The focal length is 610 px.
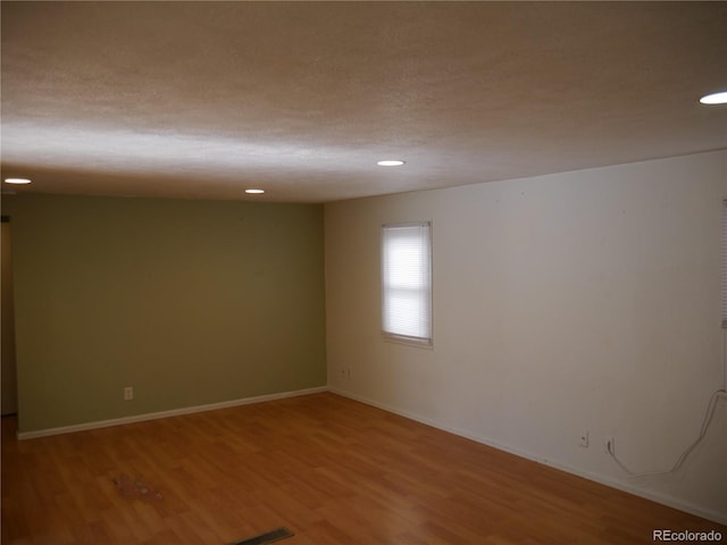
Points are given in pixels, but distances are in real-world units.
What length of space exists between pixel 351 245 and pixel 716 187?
3844mm

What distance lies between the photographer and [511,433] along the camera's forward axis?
195 inches

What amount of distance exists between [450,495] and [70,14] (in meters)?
3.66

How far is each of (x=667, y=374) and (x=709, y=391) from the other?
26 cm

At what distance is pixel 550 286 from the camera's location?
15.1ft

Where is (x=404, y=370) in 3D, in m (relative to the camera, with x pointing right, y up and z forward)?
(0.41, -0.97, 6.07)

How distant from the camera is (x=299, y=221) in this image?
7031 mm

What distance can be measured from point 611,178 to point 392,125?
219cm

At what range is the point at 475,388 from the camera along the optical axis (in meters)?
5.27

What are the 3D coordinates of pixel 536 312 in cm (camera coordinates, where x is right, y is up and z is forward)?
(133, -31, 471)

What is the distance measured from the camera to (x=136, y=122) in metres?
2.51

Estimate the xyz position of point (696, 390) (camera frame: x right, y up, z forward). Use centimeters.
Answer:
(202, -71, 371)

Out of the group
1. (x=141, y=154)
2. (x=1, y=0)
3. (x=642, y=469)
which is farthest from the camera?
(x=642, y=469)

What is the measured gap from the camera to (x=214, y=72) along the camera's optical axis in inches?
72.1

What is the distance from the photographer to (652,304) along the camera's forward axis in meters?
3.93

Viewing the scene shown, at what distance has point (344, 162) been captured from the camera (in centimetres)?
374

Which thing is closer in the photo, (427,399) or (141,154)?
(141,154)

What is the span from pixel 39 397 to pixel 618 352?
495 cm

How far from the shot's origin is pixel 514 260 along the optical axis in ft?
16.0

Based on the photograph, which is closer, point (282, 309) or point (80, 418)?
point (80, 418)

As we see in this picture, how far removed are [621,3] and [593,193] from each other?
10.2 ft

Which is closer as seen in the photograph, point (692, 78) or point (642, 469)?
point (692, 78)

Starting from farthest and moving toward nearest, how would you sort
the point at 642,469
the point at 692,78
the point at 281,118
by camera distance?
1. the point at 642,469
2. the point at 281,118
3. the point at 692,78
